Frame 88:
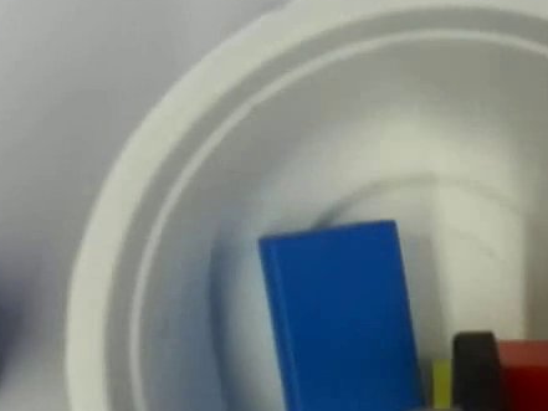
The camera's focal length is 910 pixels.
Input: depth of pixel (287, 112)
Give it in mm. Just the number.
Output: 206
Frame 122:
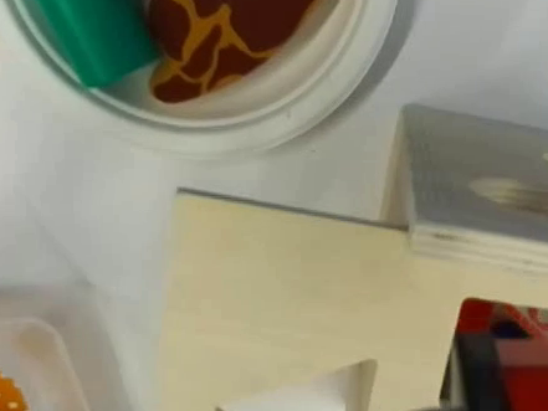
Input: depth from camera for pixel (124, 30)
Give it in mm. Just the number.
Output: 334
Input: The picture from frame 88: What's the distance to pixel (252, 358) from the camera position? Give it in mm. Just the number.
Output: 243
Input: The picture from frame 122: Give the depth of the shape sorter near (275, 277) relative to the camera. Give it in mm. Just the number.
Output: 244
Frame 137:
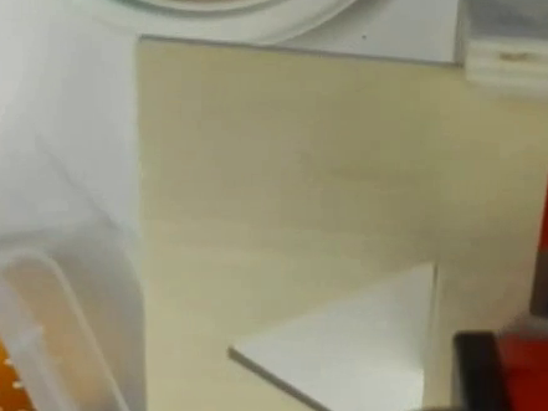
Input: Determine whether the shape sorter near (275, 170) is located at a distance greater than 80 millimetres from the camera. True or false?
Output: true
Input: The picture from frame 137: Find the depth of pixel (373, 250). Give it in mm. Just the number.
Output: 180
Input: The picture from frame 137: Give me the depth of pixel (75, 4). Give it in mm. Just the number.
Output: 297
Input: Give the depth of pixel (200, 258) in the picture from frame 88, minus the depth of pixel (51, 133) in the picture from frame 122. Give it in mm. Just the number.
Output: -151
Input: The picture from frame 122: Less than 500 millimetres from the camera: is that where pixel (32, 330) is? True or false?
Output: true
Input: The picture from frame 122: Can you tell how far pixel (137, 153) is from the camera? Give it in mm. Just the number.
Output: 376
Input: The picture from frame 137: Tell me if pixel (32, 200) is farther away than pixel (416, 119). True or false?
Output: true
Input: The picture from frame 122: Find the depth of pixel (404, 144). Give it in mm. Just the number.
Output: 301
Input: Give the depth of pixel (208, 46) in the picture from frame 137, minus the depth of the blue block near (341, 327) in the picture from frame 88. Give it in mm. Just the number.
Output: -43
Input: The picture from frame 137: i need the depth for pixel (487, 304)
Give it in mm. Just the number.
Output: 179
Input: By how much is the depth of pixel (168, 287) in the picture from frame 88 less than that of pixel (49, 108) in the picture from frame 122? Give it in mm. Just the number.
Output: 159
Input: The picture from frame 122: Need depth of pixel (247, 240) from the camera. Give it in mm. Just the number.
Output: 241
